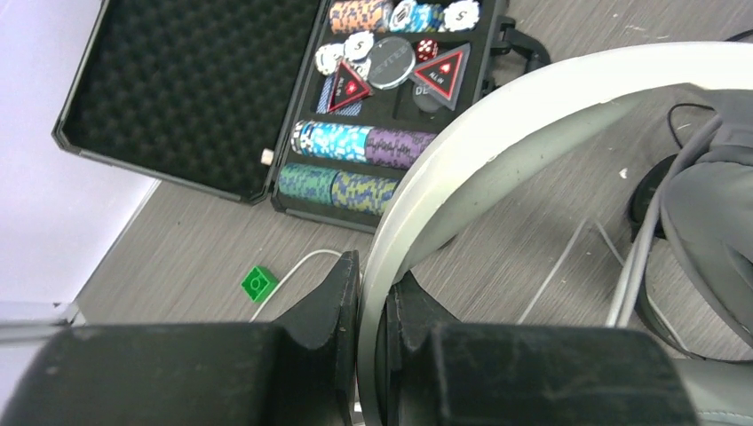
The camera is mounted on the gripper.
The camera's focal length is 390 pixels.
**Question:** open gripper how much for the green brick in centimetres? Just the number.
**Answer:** 3.9

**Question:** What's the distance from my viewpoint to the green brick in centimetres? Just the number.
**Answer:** 45.7

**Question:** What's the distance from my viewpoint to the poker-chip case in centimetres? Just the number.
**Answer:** 43.3

